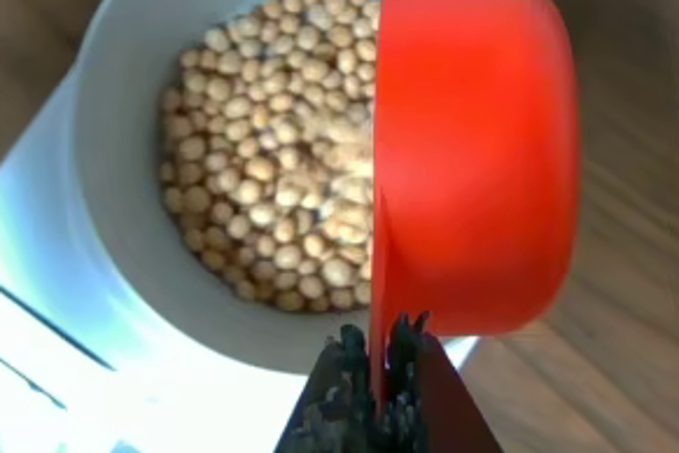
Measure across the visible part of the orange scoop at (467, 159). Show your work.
Physical span ≈ 2.9 cm
Edge pixels: (373, 158), (576, 162)
Span in pixels = sqrt((576 - 373)^2 + (162 - 158)^2) = 203 px
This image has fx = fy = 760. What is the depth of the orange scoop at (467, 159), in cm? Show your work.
Depth = focal length * physical span / span in pixels = 760 * 2.9 / 203 = 10.9 cm
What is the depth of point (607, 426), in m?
0.251
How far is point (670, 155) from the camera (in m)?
0.266
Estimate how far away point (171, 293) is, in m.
0.180
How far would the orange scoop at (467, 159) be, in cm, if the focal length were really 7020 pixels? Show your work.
Depth = focal length * physical span / span in pixels = 7020 * 2.9 / 203 = 100.3 cm
